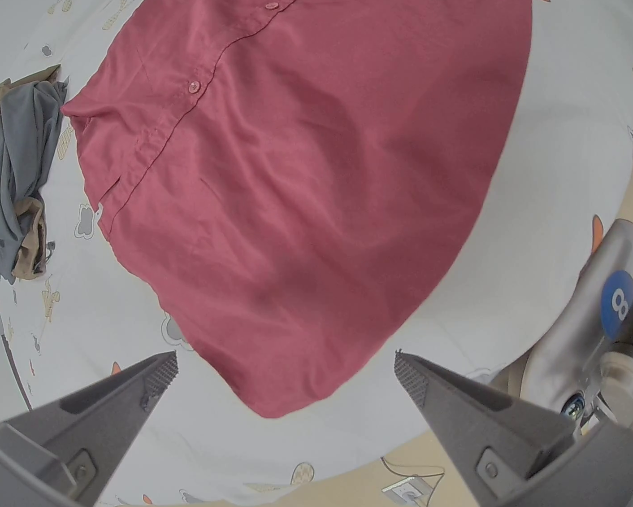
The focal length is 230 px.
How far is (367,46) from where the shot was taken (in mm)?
131

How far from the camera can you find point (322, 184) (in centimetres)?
13.8

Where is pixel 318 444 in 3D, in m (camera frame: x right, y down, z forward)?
(0.006, 0.144, 0.148)

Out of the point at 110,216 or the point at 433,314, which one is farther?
the point at 110,216

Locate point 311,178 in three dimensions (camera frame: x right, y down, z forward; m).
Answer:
(-0.002, -0.045, 0.137)

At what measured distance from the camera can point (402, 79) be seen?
0.429 feet

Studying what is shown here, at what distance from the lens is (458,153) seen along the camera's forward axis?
0.411ft

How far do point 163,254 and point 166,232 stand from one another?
17 mm

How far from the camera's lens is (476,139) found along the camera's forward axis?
0.398 feet

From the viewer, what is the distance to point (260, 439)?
6.11 inches

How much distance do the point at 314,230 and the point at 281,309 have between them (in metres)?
0.055

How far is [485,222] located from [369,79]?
0.390ft

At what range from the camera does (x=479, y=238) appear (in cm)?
12.9

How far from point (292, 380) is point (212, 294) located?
83 millimetres

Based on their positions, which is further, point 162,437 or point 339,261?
point 162,437

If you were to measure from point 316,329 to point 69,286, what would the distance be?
1.040ft

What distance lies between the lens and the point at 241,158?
0.143m

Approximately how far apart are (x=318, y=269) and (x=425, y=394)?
89mm

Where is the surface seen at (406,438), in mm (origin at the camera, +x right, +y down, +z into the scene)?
(70, 133, 140)

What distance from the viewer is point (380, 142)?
0.136m

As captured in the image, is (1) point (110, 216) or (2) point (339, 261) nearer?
(2) point (339, 261)
